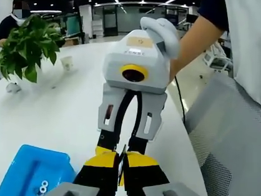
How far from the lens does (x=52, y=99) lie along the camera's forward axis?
438mm

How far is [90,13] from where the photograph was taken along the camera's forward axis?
4800 mm

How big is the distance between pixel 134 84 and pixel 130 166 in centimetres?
9.3

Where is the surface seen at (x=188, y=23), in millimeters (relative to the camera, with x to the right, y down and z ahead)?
(2180, -2691, 3942)

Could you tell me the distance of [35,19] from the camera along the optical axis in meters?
0.369

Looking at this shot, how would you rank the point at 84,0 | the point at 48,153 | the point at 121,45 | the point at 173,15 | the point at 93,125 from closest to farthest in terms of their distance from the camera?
1. the point at 121,45
2. the point at 48,153
3. the point at 93,125
4. the point at 84,0
5. the point at 173,15

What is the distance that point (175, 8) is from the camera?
473.6 cm

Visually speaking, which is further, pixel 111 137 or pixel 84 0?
pixel 84 0

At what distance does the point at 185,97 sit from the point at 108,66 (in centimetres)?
195.4

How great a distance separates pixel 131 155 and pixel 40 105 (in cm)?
43.8

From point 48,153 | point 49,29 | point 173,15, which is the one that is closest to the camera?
point 48,153

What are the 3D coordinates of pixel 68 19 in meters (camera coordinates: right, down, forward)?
(-0.766, -1.007, 1.323)

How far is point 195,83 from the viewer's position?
7.347ft

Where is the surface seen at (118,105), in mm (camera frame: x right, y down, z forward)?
(-15, 10, 167)

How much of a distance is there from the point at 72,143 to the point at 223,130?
1.131 ft

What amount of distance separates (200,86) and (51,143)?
2.412 metres

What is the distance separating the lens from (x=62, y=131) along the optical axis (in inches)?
12.15

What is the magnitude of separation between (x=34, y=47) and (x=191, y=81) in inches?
98.23

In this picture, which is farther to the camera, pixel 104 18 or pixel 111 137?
pixel 104 18

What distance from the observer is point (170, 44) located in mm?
123

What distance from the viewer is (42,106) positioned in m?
0.398

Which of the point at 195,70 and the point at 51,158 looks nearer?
the point at 51,158

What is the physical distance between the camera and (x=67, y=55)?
1.046 metres
